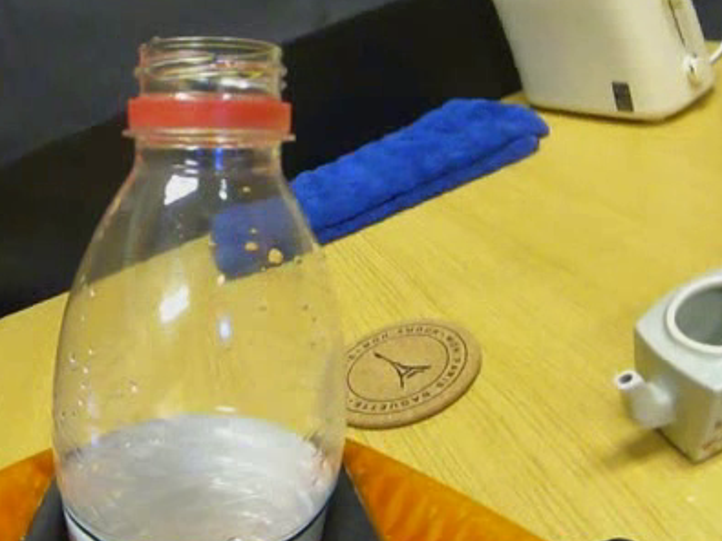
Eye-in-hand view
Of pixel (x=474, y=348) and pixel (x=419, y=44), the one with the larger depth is pixel (x=419, y=44).
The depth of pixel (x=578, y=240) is 38 cm.
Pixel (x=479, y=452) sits 25 cm from the camera.
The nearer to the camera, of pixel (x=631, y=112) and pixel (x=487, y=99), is pixel (x=631, y=112).
